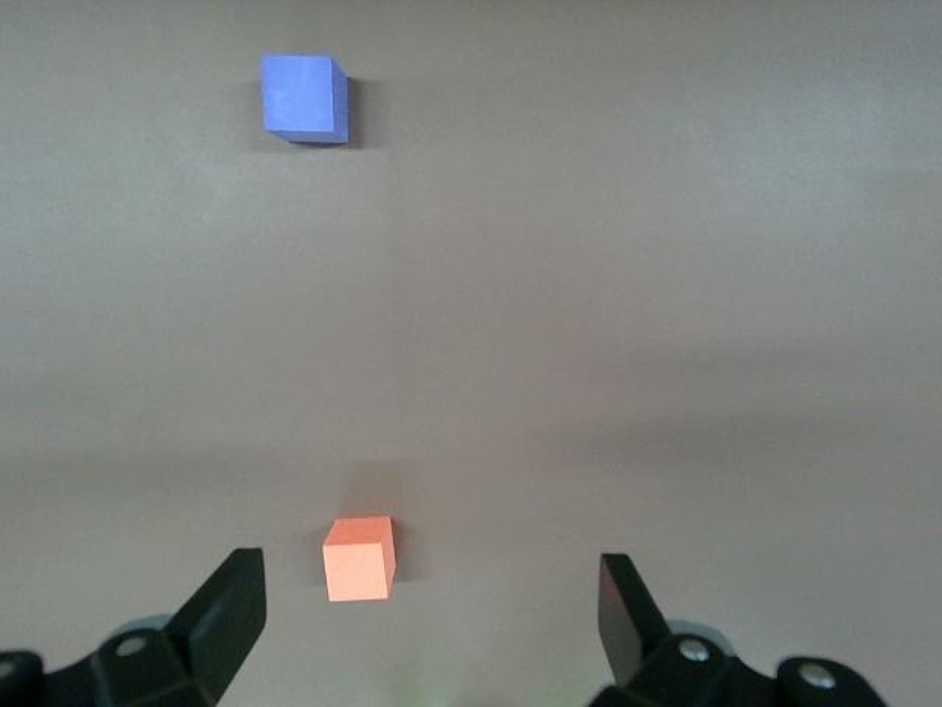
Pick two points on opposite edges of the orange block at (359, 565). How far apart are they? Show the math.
True size ≈ 8.1 cm
Endpoints: (357, 519), (361, 600)
Apparent size = √((361 - 357)² + (600 - 519)²) = 81 px
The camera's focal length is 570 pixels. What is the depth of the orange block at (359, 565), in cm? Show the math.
Distance from the camera = focal length · true size / apparent size = 570 · 8.1 / 81 = 57.0 cm
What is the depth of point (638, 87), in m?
0.538
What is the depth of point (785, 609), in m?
0.654
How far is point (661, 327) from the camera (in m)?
0.586
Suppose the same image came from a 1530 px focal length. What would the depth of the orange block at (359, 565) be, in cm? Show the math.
Distance from the camera = focal length · true size / apparent size = 1530 · 8.1 / 81 = 153.0 cm
